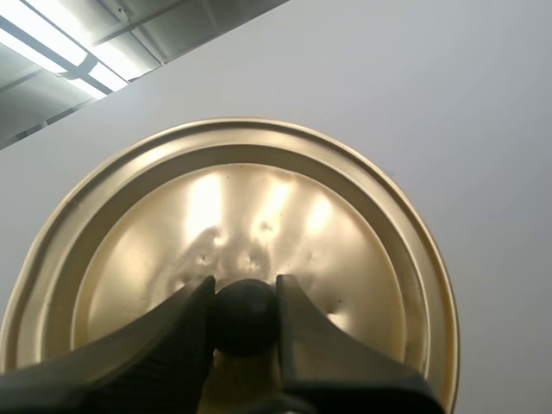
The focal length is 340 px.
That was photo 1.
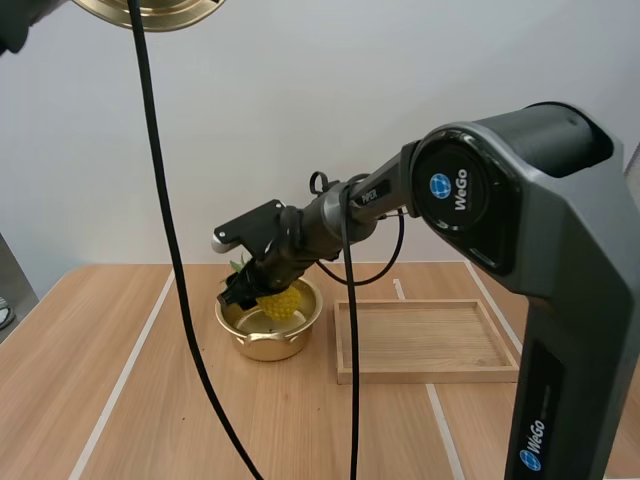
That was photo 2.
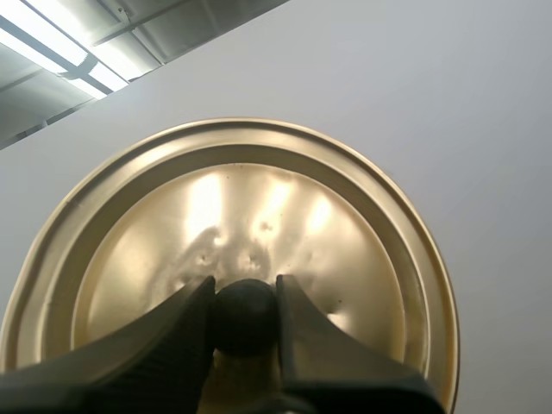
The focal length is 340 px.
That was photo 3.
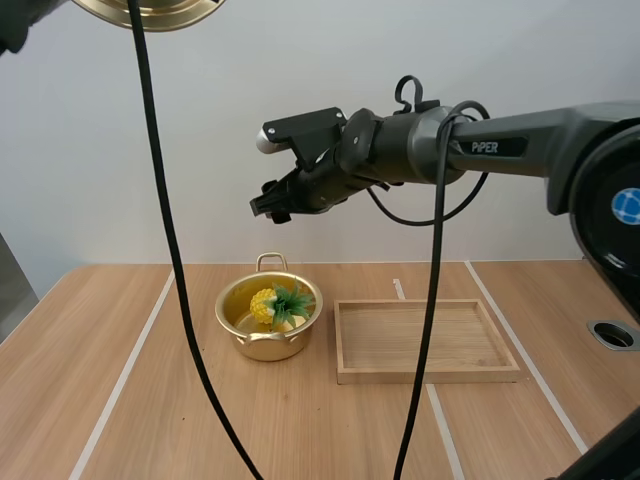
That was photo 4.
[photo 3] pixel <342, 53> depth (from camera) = 33.7 cm.
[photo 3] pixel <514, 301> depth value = 25.2 cm.
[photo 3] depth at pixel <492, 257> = 26.7 cm.
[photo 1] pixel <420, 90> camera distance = 39.0 cm.
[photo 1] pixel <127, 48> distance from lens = 267.3 cm.
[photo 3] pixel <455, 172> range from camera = 29.5 cm.
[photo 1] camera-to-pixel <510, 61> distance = 38.3 cm.
